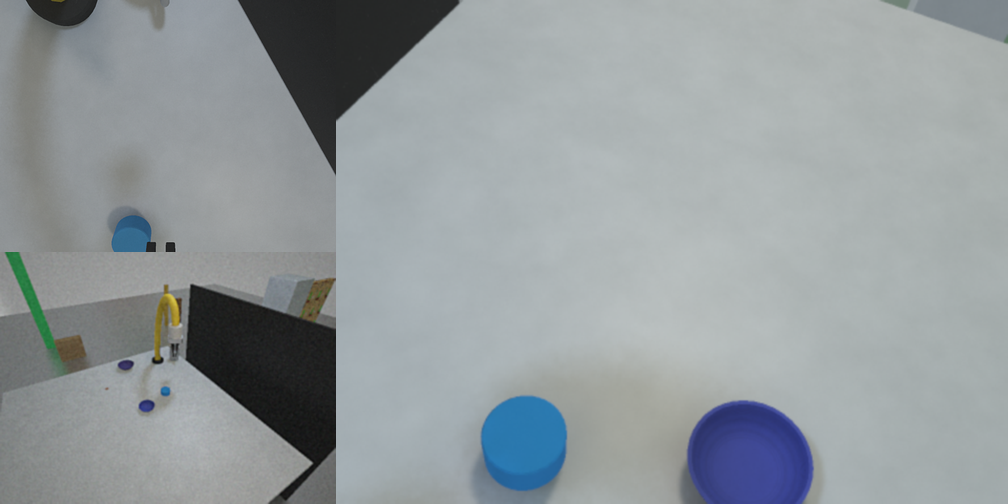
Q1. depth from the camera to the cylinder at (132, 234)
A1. 344 millimeters

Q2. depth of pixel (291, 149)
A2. 353 millimeters

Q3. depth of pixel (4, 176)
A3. 358 millimeters

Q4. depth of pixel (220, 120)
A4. 344 millimeters

